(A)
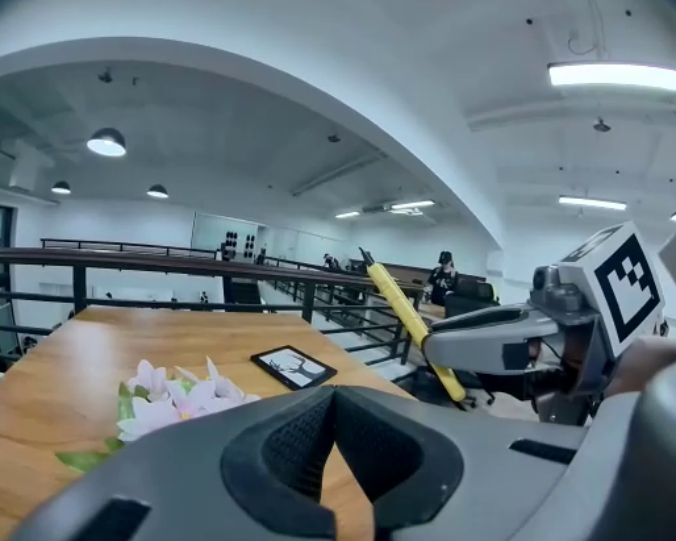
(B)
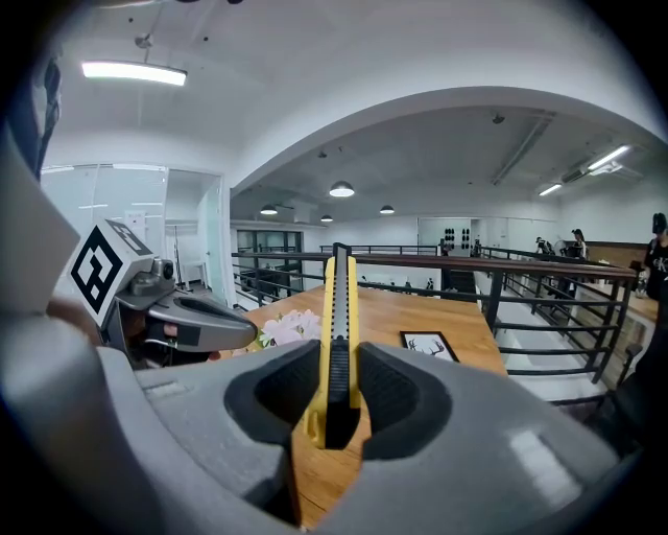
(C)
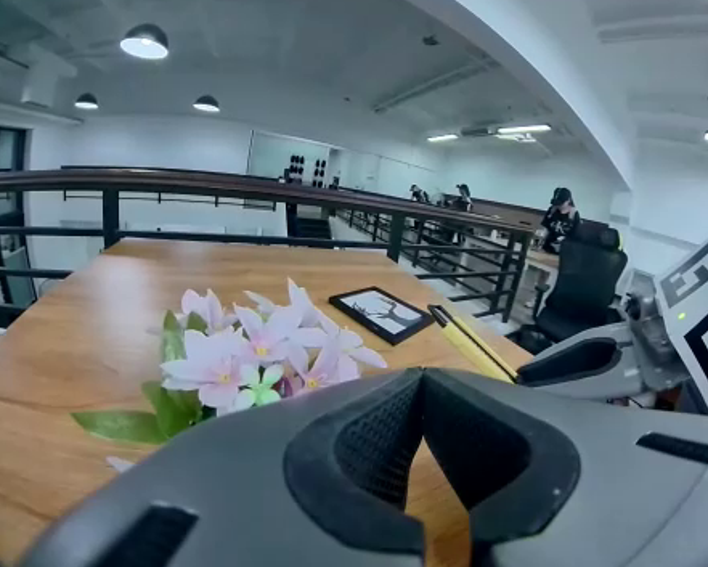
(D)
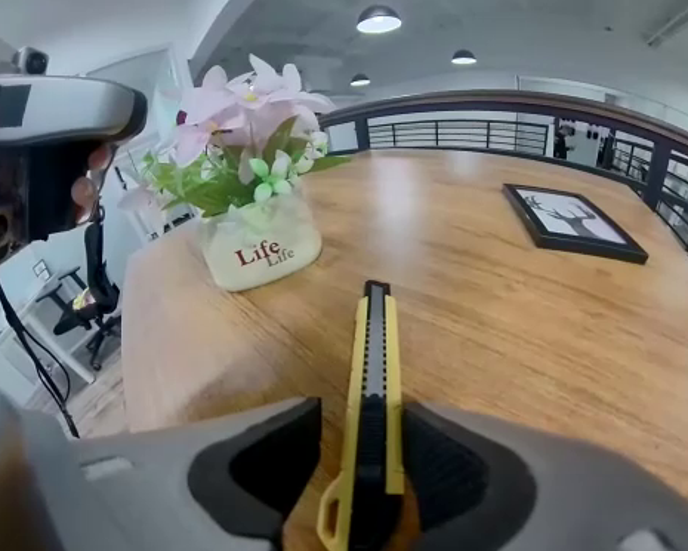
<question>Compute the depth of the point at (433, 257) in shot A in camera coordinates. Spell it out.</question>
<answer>five hundred six centimetres</answer>
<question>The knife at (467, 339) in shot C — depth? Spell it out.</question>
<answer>eighteen centimetres</answer>
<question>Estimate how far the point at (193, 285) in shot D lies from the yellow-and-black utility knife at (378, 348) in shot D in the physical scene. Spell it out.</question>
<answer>twenty-five centimetres</answer>
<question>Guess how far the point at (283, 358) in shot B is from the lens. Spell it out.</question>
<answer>seven centimetres</answer>
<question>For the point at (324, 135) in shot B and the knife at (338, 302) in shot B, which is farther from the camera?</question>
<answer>the point at (324, 135) in shot B</answer>
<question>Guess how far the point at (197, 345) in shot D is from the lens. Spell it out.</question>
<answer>seventeen centimetres</answer>
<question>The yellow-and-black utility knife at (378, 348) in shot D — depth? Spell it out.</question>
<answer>twelve centimetres</answer>
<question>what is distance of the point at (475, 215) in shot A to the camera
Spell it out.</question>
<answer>two hundred fifty-four centimetres</answer>
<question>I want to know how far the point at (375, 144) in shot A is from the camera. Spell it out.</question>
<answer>one hundred fifty-seven centimetres</answer>
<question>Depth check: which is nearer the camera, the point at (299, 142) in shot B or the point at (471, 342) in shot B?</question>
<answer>the point at (471, 342) in shot B</answer>
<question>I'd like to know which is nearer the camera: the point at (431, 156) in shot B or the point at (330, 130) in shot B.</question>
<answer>the point at (330, 130) in shot B</answer>
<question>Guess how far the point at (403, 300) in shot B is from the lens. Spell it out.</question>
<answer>eighty-three centimetres</answer>
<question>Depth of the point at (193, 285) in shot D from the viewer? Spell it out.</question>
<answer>twenty-five centimetres</answer>
